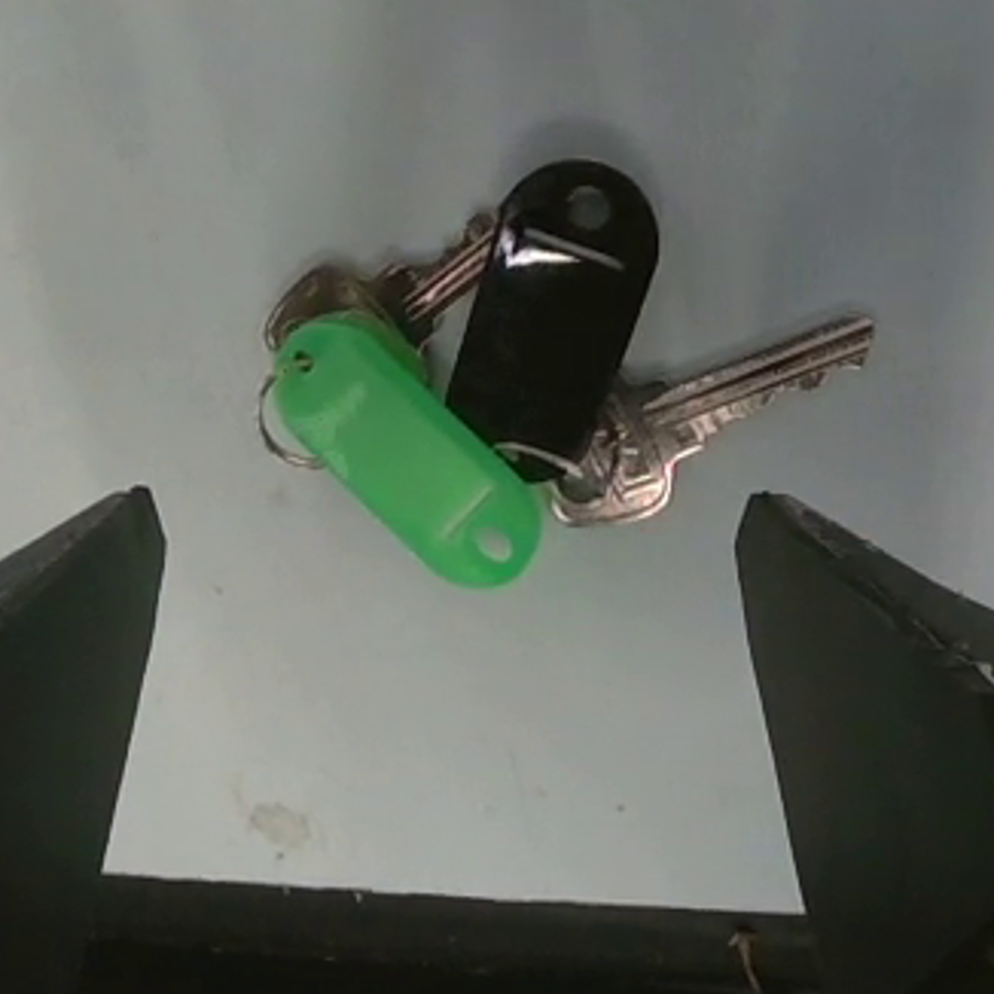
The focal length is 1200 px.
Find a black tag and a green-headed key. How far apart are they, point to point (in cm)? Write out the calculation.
Black tag: at (562, 288), depth ~ 16.4 cm
Green-headed key: at (355, 397), depth ~ 17.7 cm
Offset across the image ~ 3.3 cm
Depth offset = 17.7 - 16.4 = 1.3 cm
Total distance = sqrt(offset across the image**2 + depth offset**2) = sqrt(3.3**2 + 1.3**2) = 3.5 cm
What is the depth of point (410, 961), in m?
0.245
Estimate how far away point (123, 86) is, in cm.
17.7
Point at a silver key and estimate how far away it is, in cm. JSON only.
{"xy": [660, 425], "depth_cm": 17.3}
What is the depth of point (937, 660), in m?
0.092
